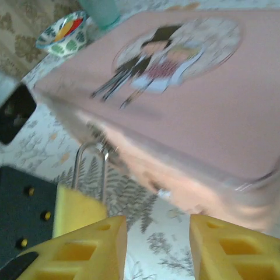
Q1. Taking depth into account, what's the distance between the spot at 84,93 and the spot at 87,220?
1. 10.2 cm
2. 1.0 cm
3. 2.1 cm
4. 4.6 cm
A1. 1

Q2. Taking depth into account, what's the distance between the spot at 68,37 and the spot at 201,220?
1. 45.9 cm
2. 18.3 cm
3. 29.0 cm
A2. 1

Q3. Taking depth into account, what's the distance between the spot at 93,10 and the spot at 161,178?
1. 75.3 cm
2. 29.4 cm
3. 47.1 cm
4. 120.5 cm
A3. 3

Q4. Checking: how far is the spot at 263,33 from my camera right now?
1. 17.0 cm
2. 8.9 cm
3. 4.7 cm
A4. 1

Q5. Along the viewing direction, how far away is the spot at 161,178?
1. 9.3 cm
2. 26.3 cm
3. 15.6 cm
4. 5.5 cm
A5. 3

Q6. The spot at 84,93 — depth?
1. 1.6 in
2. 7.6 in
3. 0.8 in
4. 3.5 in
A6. 2

